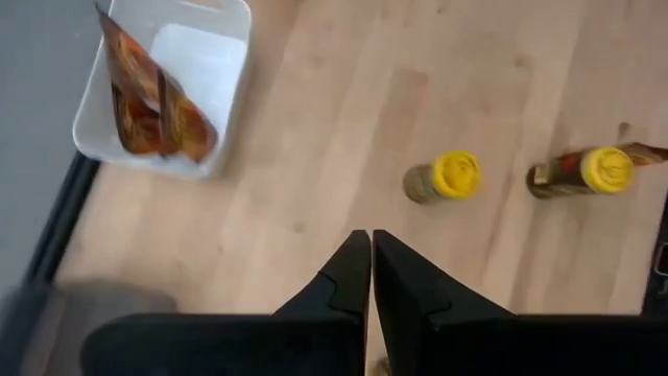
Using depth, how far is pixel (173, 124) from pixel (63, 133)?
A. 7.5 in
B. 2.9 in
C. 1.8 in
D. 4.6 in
A.

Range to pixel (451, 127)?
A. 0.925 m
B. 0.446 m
B.

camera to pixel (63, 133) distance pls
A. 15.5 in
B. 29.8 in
A.

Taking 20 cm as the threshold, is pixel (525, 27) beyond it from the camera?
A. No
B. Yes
B.

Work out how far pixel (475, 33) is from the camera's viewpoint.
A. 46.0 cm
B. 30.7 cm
A.

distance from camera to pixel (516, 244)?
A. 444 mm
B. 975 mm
A.

